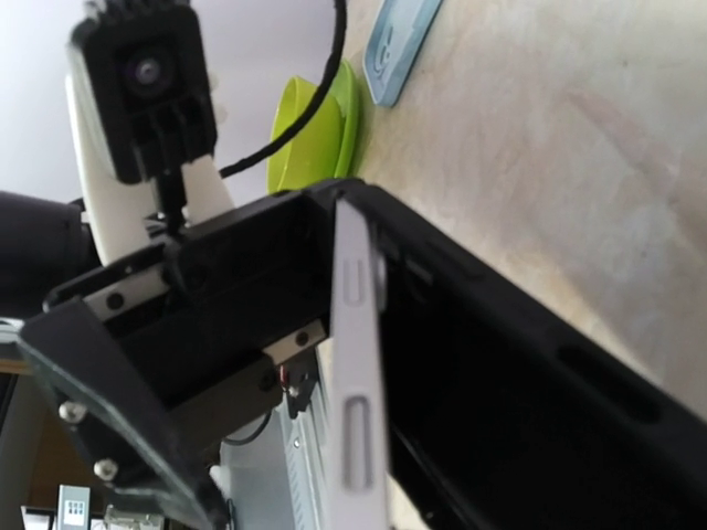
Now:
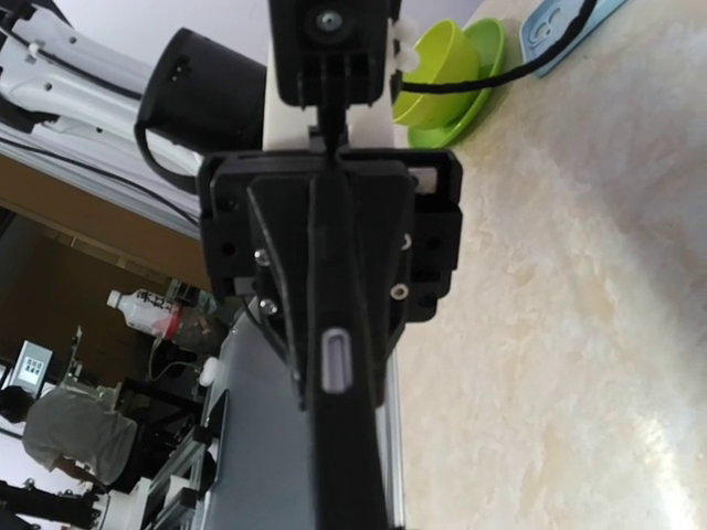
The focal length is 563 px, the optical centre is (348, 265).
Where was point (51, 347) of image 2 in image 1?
[87, 484]
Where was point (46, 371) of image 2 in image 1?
[89, 508]
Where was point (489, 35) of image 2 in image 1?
[342, 78]
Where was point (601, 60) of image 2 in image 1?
[436, 70]
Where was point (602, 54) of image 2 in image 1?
[436, 64]
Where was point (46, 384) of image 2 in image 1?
[93, 521]
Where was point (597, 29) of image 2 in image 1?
[426, 37]
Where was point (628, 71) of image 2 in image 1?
[460, 75]
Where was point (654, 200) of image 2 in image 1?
[513, 222]
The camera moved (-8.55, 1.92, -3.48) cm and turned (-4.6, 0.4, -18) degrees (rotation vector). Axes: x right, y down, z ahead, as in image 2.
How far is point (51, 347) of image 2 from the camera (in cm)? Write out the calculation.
Same point in image 1: (87, 484)
Lens distortion: too large to triangulate
Depth: about 374.3 cm
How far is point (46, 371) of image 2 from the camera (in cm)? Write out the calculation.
Same point in image 1: (89, 508)
Lens distortion: too large to triangulate
Depth: about 345.7 cm
